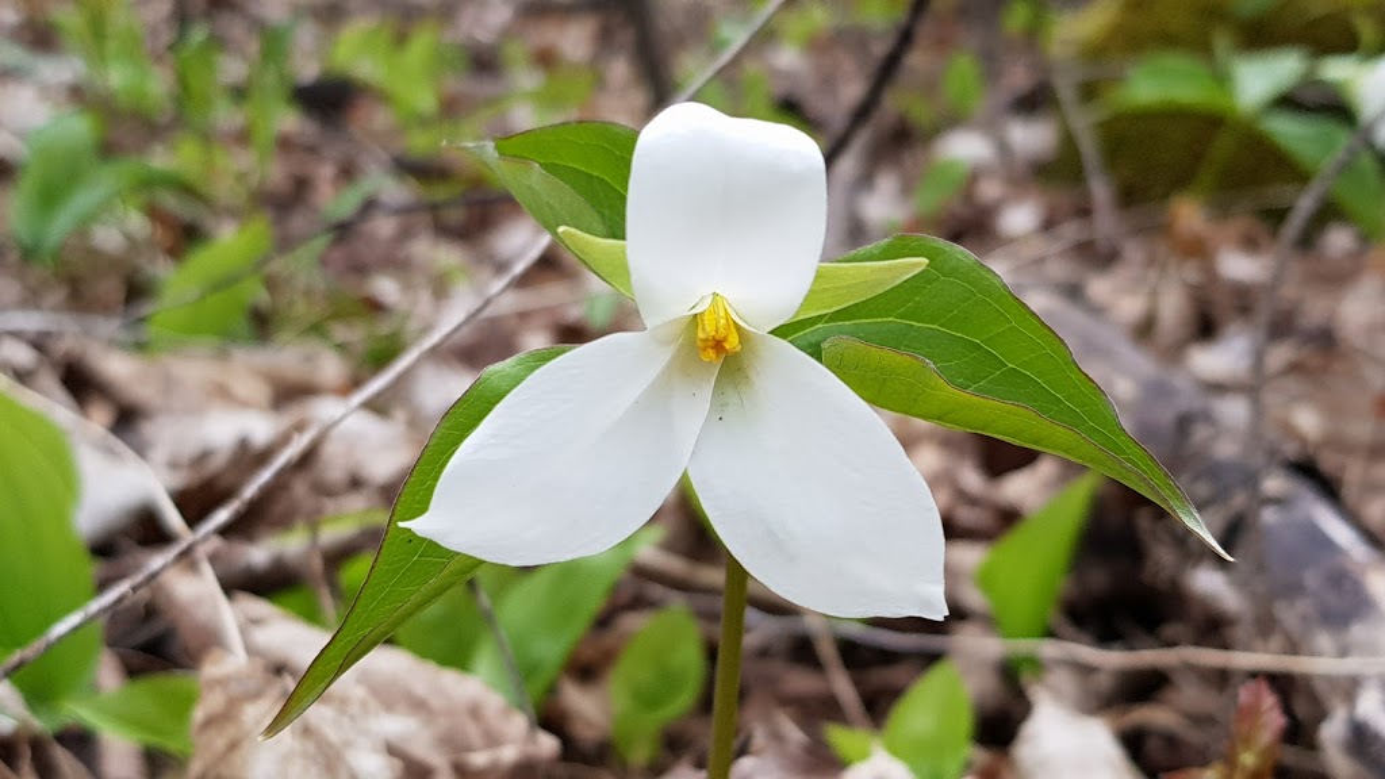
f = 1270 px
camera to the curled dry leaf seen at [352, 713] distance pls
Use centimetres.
Approximately 30.1 cm.
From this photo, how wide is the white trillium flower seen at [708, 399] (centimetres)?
7.2 cm
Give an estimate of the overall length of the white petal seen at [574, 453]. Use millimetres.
Roughly 50 mm.
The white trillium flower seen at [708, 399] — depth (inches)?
Its depth is about 8.1 in.
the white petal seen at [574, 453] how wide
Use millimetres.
I'd estimate 28 mm.
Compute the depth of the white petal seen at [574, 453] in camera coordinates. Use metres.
I'd say 0.195 m.
